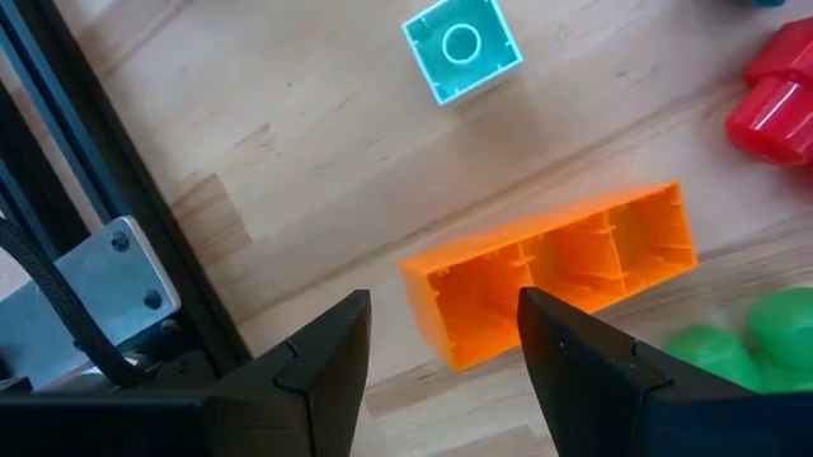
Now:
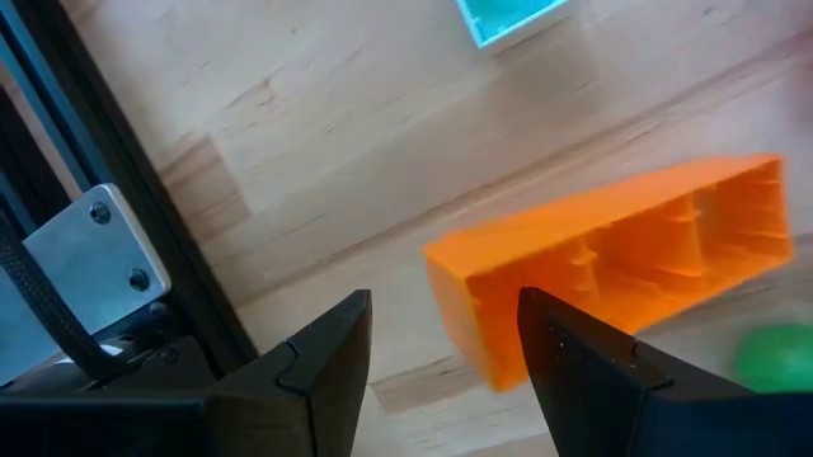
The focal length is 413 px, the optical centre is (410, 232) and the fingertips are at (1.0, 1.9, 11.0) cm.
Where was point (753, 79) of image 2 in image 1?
[664, 125]
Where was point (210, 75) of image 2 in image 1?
[216, 121]
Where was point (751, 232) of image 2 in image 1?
[663, 245]
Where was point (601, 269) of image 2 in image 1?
[538, 273]
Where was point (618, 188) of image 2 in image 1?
[559, 214]
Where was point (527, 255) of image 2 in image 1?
[476, 257]
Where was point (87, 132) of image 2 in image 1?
[108, 171]
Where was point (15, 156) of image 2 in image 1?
[42, 193]
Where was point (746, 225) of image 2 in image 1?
[657, 242]
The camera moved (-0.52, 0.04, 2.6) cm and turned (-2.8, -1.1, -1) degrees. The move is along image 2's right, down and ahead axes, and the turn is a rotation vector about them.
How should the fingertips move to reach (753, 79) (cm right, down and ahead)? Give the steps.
Match in image 1: (664, 125)
Lens distortion: small
Corrected for the turn = (664, 125) rotated by (2.8, 1.1, 1) degrees = (681, 106)
Parallax in x = 681 - 753 = -72 px
Pixels from centre = 681 - 410 = 271 px
Depth = (focal length · move right - pixels from centre · move ahead) / parallax = (413 · (-0.52) - 271 · 2.6) / (-72) = (-214.76 - 704.6) / (-72) = -919.36 / (-72) = 12.8 cm
Right of the camera ≈ 10.8 cm
Down from the camera ≈ -4.8 cm
Offset = (right, down, depth) - fingertips = (10.8, -4.8, 12.8) - (1.0, 1.9, 11.0) = (9.8, -6.7, 1.8) cm
Between the fingers? no
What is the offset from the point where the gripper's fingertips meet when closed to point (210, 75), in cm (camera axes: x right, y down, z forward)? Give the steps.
Match in image 1: (216, 121)
Lens distortion: small
Corrected for the turn = (216, 121) rotated by (2.8, 1.1, 1) degrees = (225, 97)
Parallax in y = 97 - 75 = 22 px
Pixels from centre = 97 - 232 = -135 px
Depth = (focal length · move down - pixels from centre · move ahead) / parallax = (413 · 0.04 - (-135) · 2.6) / 22 = (16.52 - (-351)) / 22 = 367.52 / 22 = 16.7 cm
Right of the camera = (x - centre x) · depth / focal length = (210 - 410) · 16.7 / 413 = -8.1 cm
Down from the camera = (y - centre y) · depth / focal length = (75 - 232) · 16.7 / 413 = -6.3 cm
Offset = (right, down, depth) - fingertips = (-8.1, -6.3, 16.7) - (1.0, 1.9, 11.0) = (-9.1, -8.2, 5.7) cm
Between the fingers? no
